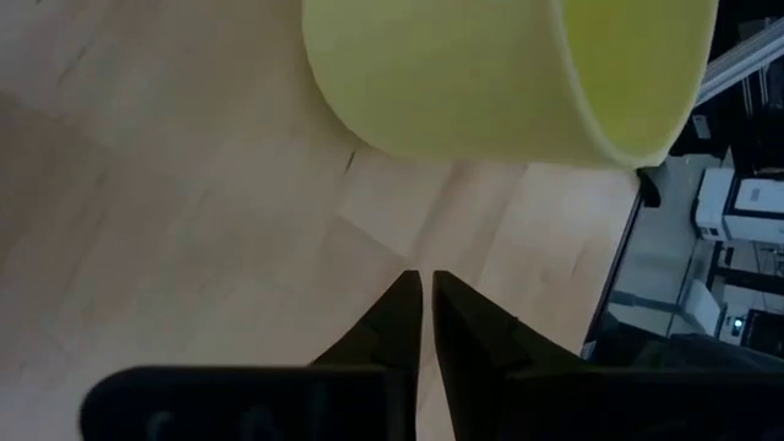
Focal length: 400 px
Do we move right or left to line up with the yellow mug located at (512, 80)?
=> Right.
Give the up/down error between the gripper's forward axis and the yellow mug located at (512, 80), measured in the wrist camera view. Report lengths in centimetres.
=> 5.5cm up.
